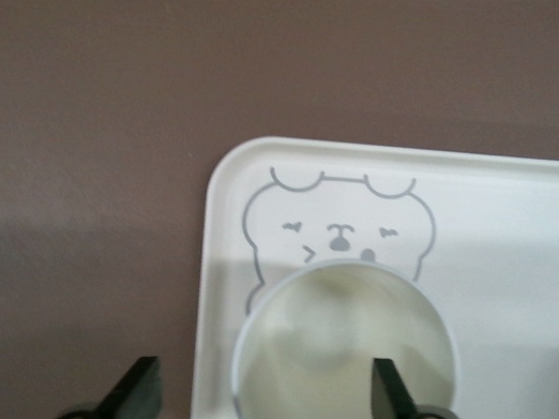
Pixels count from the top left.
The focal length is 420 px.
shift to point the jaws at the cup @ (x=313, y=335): right: 2.1 centimetres; up: 0.4 centimetres
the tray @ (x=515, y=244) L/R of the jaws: right
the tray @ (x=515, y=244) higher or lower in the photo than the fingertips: higher
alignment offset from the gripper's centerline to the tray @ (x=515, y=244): right: 13.2 centimetres; up: 4.8 centimetres
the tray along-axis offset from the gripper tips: 6.5 centimetres
